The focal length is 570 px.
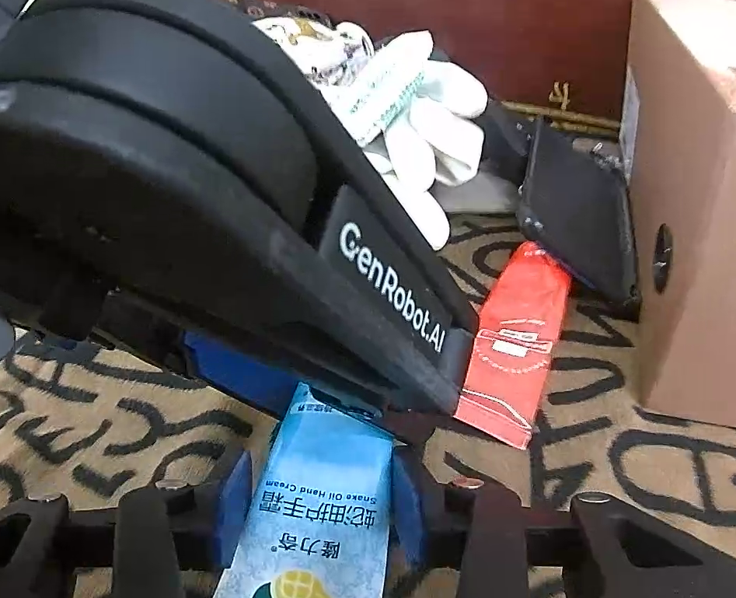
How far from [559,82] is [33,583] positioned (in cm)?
44.7

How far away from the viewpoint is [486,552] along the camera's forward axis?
74mm

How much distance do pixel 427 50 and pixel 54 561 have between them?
0.855ft

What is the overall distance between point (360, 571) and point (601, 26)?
409 millimetres

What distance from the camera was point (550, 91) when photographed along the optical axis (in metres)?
0.415

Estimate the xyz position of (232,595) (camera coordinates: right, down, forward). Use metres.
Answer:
(-0.025, 0.057, 0.099)

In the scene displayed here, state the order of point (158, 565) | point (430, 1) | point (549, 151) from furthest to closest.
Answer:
point (430, 1) → point (549, 151) → point (158, 565)

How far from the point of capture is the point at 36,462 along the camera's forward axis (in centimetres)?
17.3

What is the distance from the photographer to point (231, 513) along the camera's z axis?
0.098 metres

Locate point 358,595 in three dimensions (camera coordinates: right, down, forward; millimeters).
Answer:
(-1, 56, 100)

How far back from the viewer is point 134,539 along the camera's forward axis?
0.073 m

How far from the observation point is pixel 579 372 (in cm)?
21.3

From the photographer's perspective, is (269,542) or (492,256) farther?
(492,256)

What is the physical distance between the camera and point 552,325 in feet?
0.707

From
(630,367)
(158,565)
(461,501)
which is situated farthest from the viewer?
(630,367)

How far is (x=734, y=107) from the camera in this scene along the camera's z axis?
0.144 m

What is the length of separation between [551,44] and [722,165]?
0.925 feet

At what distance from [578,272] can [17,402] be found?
0.239 metres

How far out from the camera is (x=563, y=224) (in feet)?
0.833

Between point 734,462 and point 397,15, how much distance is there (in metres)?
0.385

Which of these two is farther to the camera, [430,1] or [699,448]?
[430,1]

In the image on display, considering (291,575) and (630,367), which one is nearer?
(291,575)

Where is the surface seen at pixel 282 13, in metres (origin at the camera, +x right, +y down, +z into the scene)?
(-0.060, -0.213, 0.393)
